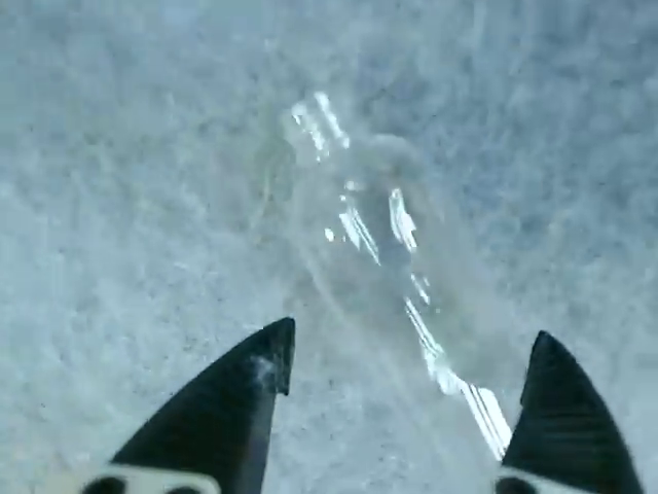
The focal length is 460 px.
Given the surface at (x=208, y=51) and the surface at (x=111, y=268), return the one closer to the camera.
surface at (x=208, y=51)
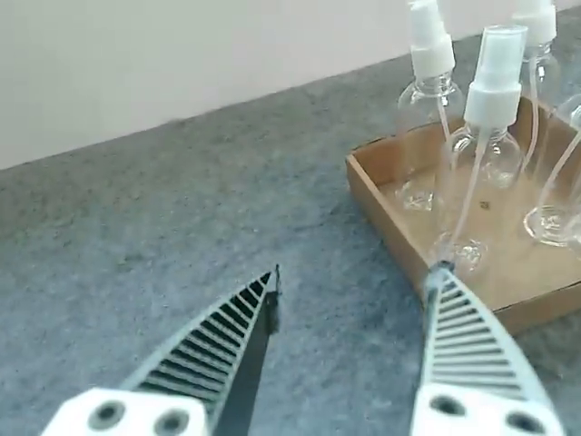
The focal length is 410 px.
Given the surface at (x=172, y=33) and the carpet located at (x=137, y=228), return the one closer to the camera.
carpet located at (x=137, y=228)
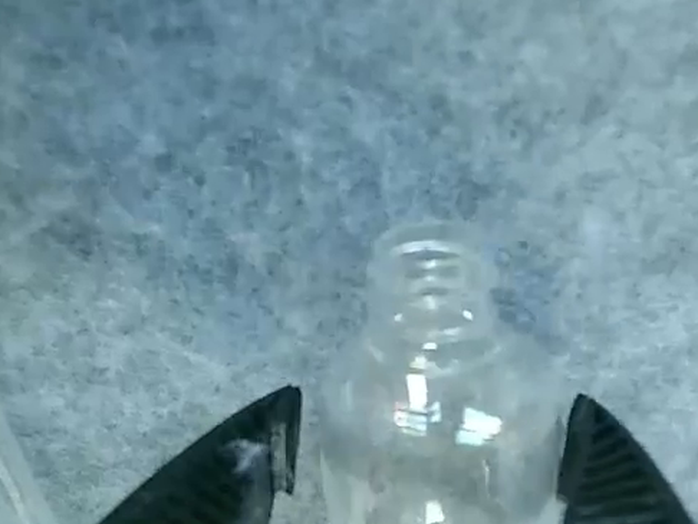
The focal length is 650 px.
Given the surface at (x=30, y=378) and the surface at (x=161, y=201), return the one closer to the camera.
surface at (x=161, y=201)
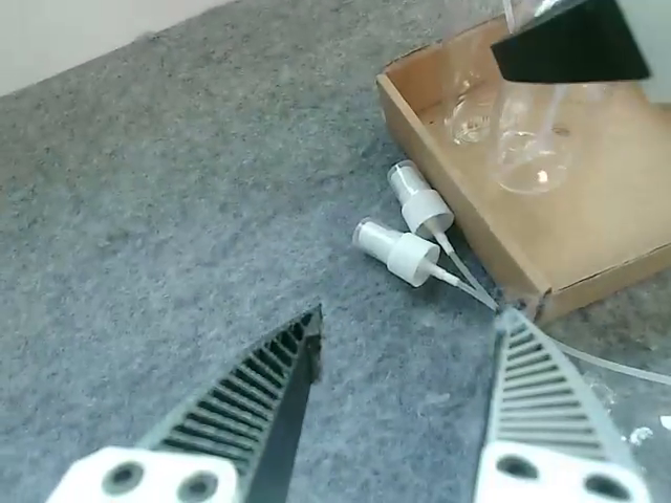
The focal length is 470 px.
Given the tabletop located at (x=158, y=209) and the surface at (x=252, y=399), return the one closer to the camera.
surface at (x=252, y=399)
